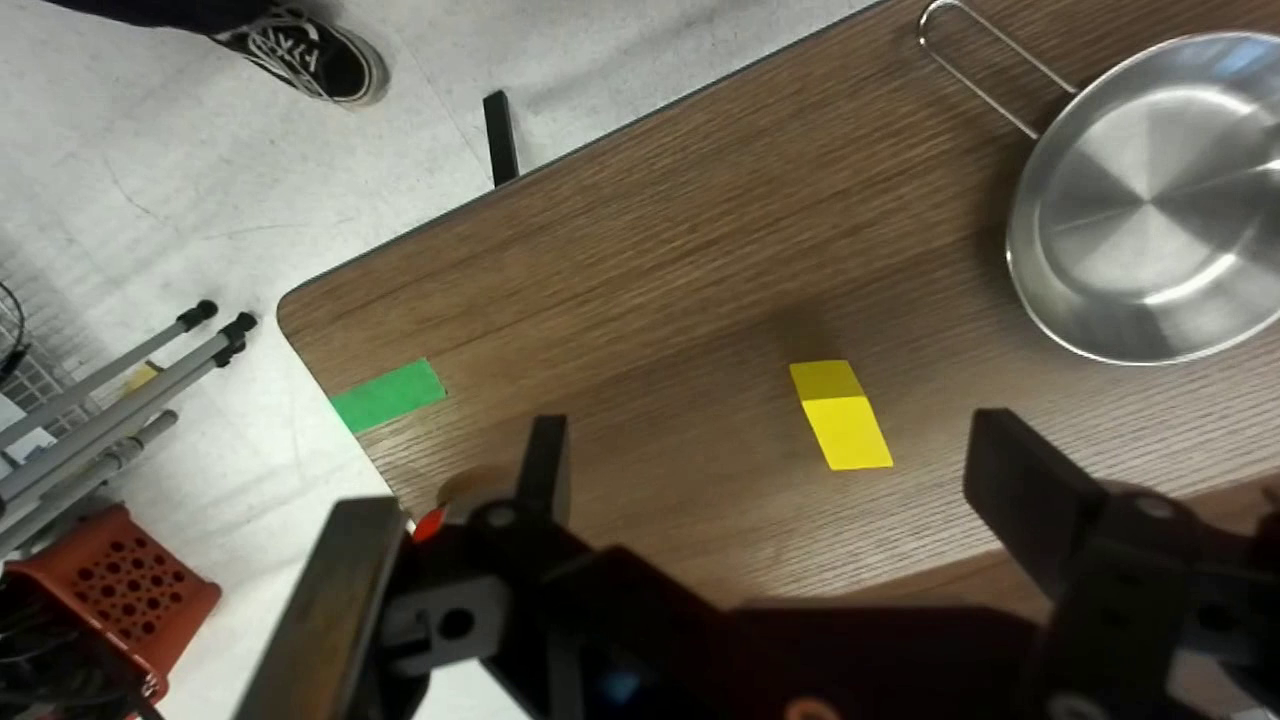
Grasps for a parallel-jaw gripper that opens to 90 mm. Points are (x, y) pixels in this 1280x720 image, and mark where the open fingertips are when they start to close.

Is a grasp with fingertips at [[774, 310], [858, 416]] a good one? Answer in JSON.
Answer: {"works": false, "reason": "finger_hits_object"}

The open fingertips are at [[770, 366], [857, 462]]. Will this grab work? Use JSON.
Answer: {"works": true}

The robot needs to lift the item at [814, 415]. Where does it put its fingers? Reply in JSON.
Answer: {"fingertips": [[788, 422], [884, 385]]}

